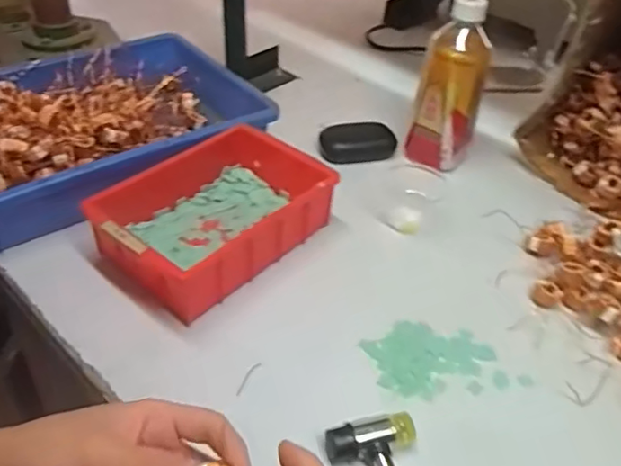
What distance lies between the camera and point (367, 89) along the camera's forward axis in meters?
0.836

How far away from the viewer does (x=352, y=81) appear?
84.8cm

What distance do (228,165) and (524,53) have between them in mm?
526

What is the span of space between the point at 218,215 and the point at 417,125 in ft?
0.835

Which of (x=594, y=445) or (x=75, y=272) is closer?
(x=594, y=445)

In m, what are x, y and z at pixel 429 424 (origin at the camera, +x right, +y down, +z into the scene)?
(0.087, 0.140, 0.434)

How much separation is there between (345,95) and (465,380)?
1.577 feet

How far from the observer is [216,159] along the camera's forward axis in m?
0.591

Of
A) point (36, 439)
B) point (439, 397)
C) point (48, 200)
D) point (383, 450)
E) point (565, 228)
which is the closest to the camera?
point (36, 439)

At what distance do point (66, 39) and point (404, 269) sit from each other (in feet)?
1.728

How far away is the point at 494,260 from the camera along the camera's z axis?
1.866 ft

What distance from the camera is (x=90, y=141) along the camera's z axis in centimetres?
58.4

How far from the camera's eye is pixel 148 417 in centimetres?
31.5

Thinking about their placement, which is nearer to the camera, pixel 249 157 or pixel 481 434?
pixel 481 434

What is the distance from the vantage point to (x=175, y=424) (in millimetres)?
314

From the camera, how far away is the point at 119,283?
51.4cm

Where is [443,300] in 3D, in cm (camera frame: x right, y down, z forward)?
(11.8, 5.9, 52.7)

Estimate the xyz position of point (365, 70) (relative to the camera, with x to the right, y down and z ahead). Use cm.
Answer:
(8.0, -23.8, 86.7)

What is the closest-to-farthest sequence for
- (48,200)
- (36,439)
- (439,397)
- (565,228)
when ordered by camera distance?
(36,439), (439,397), (48,200), (565,228)

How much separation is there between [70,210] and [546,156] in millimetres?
519

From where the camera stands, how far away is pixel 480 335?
500 mm

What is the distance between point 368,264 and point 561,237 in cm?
19.1
